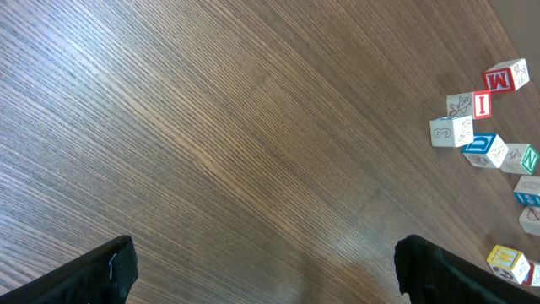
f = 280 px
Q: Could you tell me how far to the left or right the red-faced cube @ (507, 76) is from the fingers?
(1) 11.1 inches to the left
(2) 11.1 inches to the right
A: (2) 11.1 inches to the right
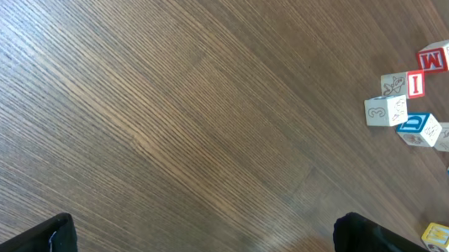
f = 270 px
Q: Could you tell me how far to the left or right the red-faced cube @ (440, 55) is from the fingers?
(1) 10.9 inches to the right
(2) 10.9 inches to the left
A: (1) 10.9 inches to the right
